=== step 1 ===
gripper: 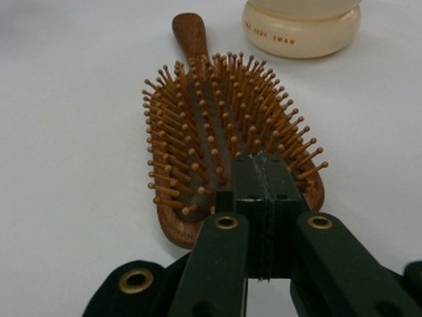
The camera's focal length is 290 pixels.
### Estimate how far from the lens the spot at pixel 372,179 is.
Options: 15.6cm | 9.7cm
15.6cm

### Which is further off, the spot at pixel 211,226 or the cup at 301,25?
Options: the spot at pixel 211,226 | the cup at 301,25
the cup at 301,25

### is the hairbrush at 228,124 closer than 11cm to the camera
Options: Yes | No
No

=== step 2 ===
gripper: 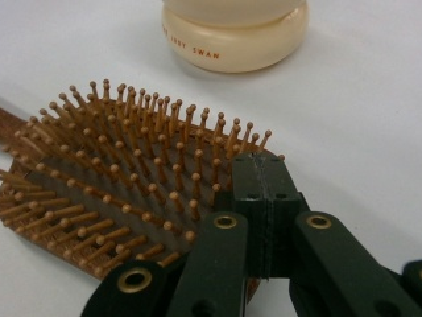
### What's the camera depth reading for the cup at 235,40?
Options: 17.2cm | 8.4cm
17.2cm

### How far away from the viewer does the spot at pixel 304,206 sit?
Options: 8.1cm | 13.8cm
8.1cm

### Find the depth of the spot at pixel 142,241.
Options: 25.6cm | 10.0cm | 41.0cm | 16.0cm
10.0cm

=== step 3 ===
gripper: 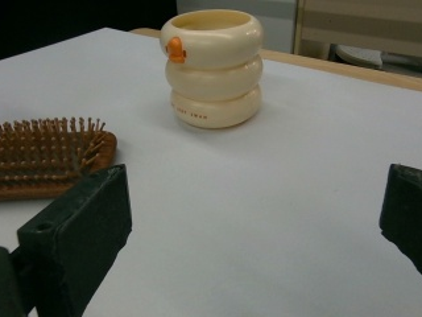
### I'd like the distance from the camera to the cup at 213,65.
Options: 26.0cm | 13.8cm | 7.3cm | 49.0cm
26.0cm

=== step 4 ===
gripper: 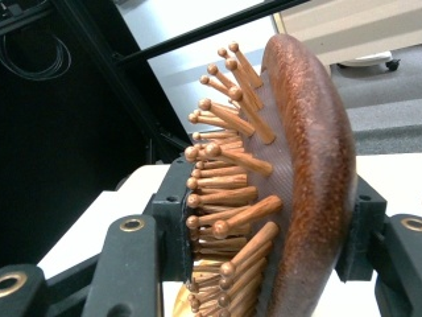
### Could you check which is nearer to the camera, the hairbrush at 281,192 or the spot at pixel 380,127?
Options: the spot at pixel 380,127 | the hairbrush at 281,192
the hairbrush at 281,192

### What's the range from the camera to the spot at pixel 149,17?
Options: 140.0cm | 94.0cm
140.0cm

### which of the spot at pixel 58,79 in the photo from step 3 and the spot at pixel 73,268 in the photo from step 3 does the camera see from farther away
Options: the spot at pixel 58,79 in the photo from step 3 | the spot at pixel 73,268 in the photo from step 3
the spot at pixel 58,79 in the photo from step 3

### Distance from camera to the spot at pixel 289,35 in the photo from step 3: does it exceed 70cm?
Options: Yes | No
Yes

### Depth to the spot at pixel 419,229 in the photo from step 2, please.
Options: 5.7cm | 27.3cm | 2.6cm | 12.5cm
12.5cm

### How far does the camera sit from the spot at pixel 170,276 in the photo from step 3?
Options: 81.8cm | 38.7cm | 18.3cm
18.3cm

